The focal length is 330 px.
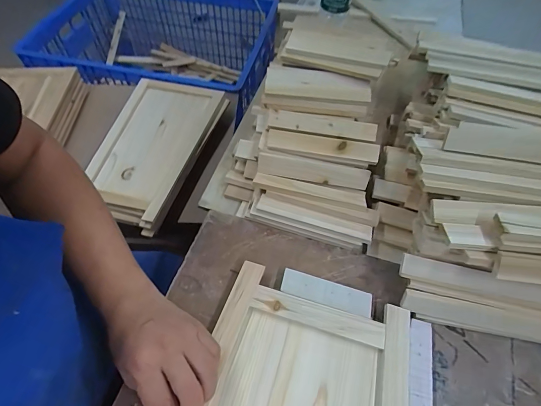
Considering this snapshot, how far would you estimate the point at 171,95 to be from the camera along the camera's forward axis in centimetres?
95.9

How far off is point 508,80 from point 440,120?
0.135 meters

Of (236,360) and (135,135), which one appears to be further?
(135,135)

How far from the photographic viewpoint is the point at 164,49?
1.641 meters

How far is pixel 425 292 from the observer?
15.11 inches

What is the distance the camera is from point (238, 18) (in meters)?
1.462

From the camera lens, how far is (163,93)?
95.9cm

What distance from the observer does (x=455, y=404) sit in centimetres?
35.3

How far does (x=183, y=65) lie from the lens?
160.9cm

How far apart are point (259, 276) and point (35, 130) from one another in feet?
1.002

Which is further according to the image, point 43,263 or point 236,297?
point 236,297

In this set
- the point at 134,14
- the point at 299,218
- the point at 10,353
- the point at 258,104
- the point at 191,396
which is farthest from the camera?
the point at 134,14

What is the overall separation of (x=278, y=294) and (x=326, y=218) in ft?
0.395

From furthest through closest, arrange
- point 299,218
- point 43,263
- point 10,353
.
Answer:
point 299,218 → point 43,263 → point 10,353

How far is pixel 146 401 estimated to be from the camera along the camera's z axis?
0.285 m

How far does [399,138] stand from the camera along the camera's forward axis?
1.776 ft

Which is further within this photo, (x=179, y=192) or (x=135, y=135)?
(x=135, y=135)

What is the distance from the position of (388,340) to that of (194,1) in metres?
1.581

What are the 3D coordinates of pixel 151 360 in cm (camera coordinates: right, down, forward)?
(-10.7, 14.3, 29.5)

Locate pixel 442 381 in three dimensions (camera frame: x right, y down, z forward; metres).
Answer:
(0.192, 0.199, 0.364)

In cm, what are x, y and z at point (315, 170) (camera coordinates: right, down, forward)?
(6.3, -4.6, 46.0)

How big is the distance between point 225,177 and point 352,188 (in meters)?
0.188

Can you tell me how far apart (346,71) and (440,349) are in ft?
1.303
